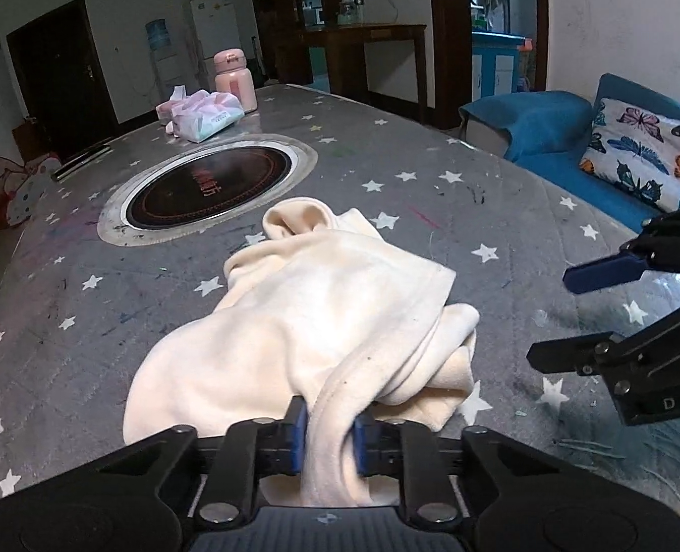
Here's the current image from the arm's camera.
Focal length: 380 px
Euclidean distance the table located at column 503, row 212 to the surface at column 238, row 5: 487.5 centimeters
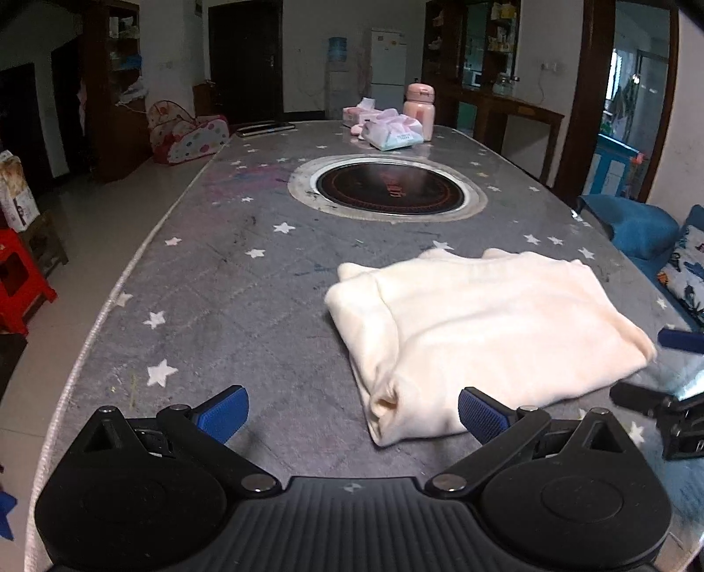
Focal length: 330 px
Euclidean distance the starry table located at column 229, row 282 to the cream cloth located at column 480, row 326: 22.5 centimeters
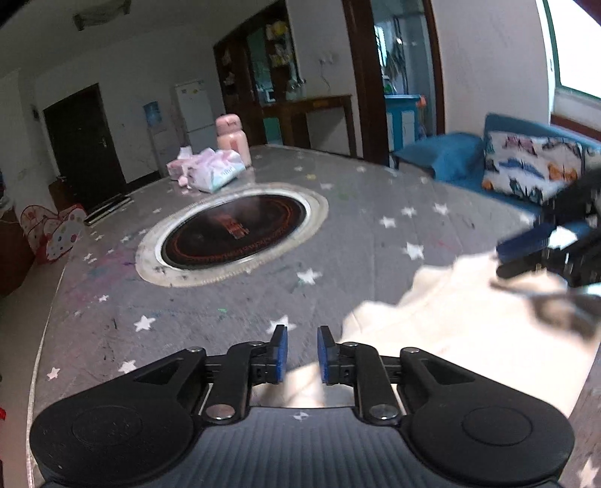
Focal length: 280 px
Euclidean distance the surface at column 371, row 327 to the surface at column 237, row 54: 484.5 centimeters
